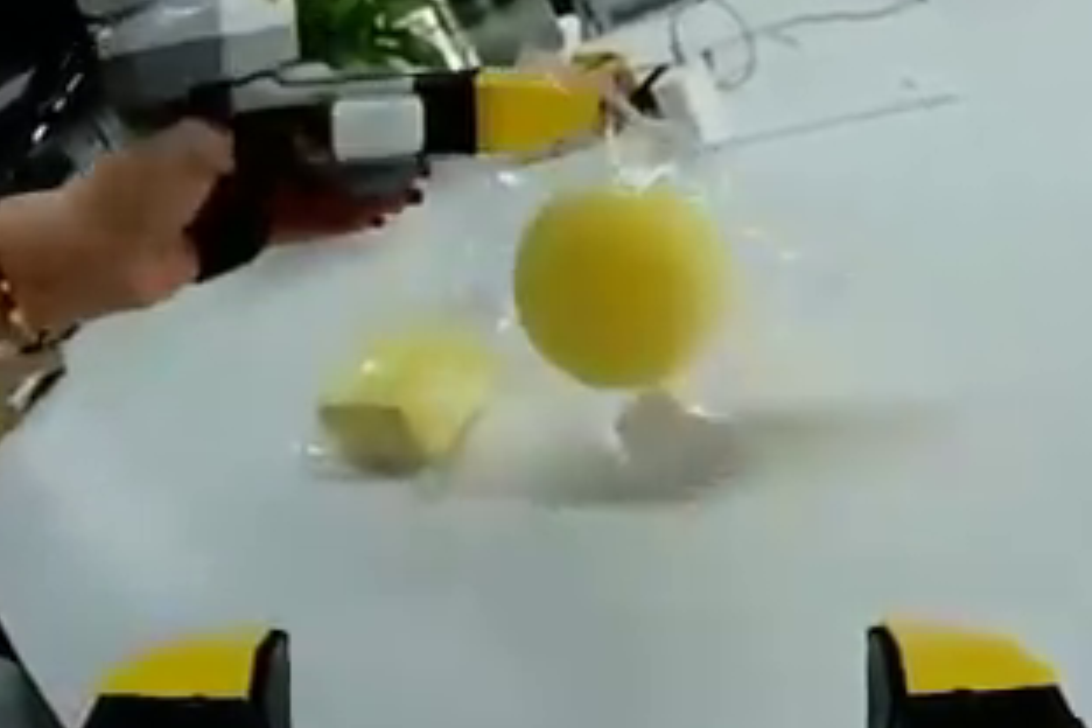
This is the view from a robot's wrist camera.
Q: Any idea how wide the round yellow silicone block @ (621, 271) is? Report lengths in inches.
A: 3.2 inches
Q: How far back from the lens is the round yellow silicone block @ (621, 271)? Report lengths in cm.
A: 26.9 centimeters
